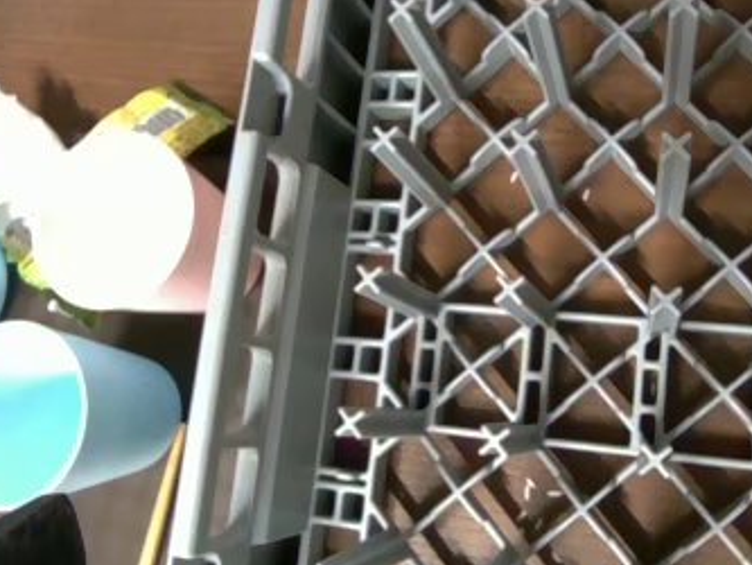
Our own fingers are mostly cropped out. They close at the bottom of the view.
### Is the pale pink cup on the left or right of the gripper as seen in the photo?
Left

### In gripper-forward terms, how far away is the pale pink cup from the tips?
213 mm

